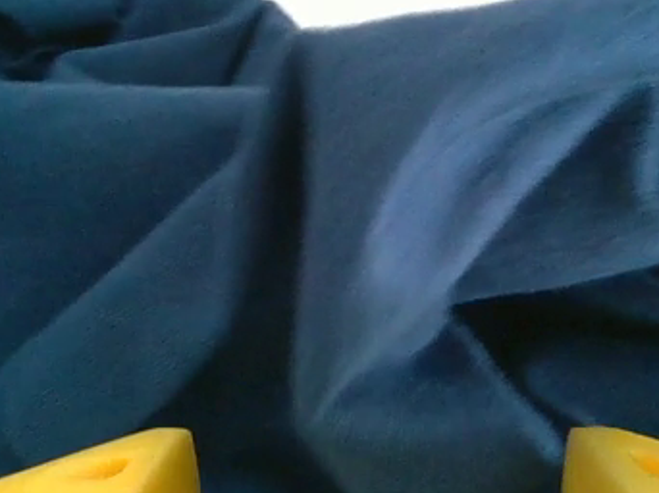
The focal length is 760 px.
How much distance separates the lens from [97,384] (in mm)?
115

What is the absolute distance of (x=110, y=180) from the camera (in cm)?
13.8

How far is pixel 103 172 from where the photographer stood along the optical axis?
138mm

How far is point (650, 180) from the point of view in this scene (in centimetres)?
8.4

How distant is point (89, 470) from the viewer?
83mm

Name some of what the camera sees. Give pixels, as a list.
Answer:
- t-shirt (347, 199)

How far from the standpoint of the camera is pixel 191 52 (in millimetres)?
254

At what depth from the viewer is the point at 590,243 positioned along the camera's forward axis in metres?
0.09

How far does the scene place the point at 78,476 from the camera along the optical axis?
0.08m
